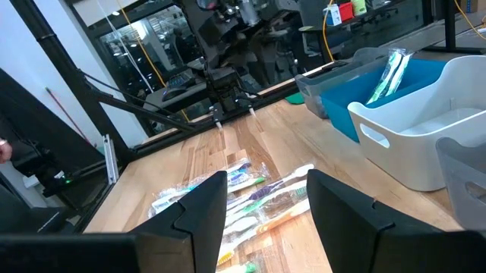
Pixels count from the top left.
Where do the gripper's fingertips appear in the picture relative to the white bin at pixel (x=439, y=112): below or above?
Below.
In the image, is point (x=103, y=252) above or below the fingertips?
Below.
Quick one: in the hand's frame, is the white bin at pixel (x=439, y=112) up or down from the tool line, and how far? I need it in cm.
4.3 cm down.
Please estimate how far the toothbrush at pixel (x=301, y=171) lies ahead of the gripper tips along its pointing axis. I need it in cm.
Approx. 25.1 cm.
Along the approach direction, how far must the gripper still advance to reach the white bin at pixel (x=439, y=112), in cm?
Approx. 27.7 cm.
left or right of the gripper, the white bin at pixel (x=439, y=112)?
Right.
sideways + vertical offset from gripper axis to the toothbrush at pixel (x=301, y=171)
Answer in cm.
7.4 cm right, then 13.3 cm down.
